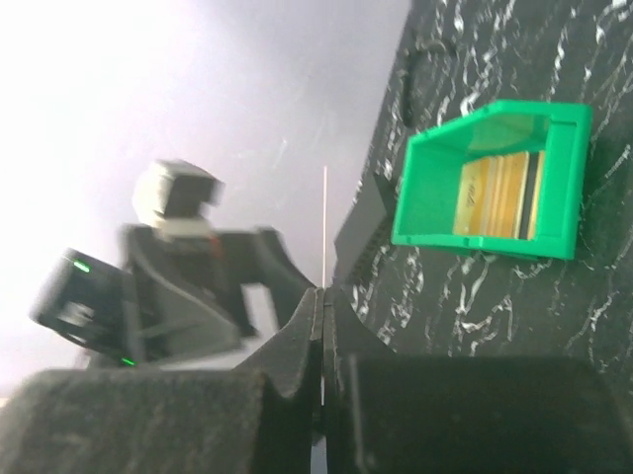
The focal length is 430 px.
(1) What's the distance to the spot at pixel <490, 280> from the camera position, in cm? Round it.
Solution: about 42 cm
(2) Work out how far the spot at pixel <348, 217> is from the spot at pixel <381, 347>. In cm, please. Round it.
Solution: about 64 cm
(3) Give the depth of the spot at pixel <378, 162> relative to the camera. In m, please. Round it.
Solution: about 0.72 m
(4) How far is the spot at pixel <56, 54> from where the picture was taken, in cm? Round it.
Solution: about 66 cm
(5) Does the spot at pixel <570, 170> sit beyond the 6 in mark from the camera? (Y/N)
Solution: Y
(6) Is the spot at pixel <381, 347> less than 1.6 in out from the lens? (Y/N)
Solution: N
